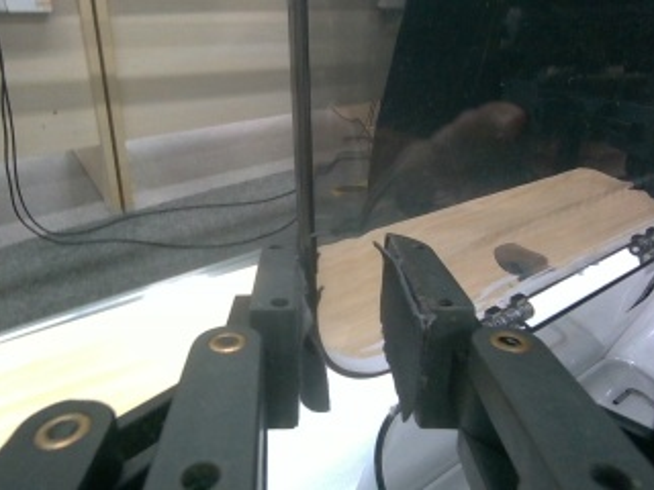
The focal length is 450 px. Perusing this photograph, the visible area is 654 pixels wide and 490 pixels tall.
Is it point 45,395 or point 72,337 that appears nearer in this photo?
point 45,395

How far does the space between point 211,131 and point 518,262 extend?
1.844 meters

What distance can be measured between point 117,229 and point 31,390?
1.186 m

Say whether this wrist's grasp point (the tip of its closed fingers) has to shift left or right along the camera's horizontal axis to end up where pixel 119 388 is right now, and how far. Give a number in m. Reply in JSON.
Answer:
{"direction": "left", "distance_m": 0.107}

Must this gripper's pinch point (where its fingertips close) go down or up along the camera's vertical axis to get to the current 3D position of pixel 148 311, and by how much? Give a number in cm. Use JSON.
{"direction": "down", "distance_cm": 3.3}

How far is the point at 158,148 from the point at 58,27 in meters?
0.731

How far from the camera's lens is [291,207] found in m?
1.552

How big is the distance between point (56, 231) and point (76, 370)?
47.43 inches

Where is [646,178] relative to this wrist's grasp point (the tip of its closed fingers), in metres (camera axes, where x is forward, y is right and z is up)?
(0.087, 0.137, 0.037)

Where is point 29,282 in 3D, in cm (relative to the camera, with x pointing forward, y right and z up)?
(107.5, -75.4, -9.6)

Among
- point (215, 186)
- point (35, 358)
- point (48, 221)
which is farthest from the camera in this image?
point (215, 186)

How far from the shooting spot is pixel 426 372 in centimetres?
7.9

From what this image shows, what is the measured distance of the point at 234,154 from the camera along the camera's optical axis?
1760mm

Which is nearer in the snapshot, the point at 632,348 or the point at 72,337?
the point at 72,337

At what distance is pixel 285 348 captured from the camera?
7.9 cm

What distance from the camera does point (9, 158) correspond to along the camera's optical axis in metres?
1.047

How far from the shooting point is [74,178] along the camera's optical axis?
1436 millimetres

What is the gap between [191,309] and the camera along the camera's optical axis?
0.267 meters

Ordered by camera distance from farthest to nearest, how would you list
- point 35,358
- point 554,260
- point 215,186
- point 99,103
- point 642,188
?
point 215,186 > point 99,103 > point 35,358 > point 642,188 > point 554,260

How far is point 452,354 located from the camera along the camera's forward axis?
0.077m

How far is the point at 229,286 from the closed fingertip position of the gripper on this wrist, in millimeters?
187

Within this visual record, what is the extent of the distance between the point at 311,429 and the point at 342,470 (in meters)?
0.022

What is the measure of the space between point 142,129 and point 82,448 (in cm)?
134.7

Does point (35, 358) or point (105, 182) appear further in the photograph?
point (105, 182)

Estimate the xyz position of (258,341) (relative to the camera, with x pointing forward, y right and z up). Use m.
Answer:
(0.070, -0.011, -0.015)

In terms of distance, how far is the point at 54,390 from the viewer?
21.1 cm

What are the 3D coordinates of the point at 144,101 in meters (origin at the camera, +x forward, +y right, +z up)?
(1.199, -0.508, 0.400)
